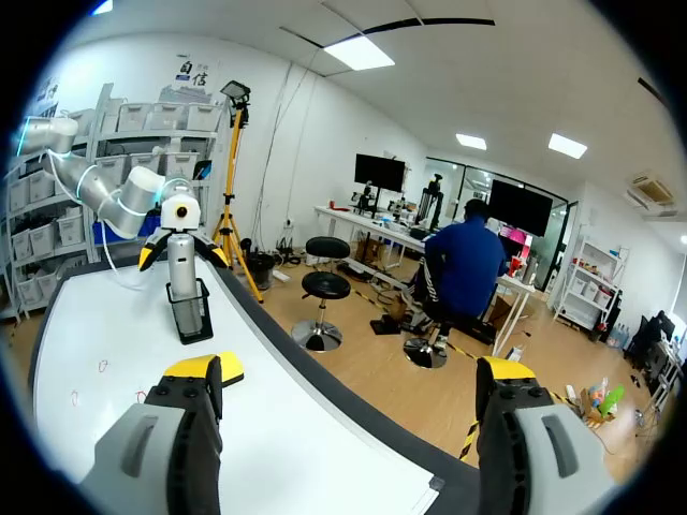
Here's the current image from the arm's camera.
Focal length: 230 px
Guess how far the point at (525,261) is from the lens. Roughly is fine. Spell it out.
Answer: five feet
Depth check: which is nearer the camera, the point at (154,256) or the point at (472,126)?
Answer: the point at (154,256)
Estimate depth: the point at (346,271). Roughly is fine. Spell it out.
Answer: ten feet
what is distance between the point at (154,256) and the point at (346,271)
Roughly is fine. Spell it out.
Answer: nine feet
please estimate depth for the point at (281,88)
Roughly is fine. Spell it out.
Answer: seven feet
From where this photo was taken, how far away is the point at (404,264)? Roughly is fine. Spell it out.
Answer: twelve feet
Give an estimate of the distance between the point at (525,261) and the point at (239,119). Roughly is fine. Spell it out.
Answer: nine feet
